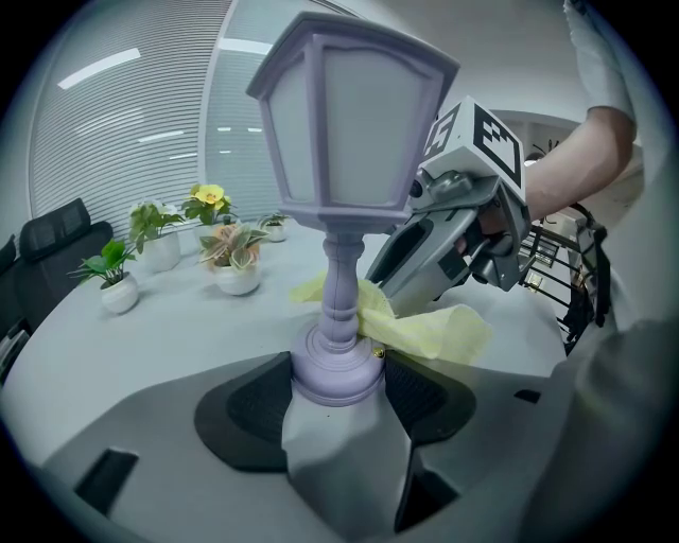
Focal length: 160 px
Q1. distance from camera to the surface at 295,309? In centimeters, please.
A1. 17.0

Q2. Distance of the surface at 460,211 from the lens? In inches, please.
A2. 3.5

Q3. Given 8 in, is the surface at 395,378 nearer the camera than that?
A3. yes

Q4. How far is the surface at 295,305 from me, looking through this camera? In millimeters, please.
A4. 174

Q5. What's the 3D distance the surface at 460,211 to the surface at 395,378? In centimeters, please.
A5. 11.4

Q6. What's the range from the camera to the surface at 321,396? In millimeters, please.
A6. 83

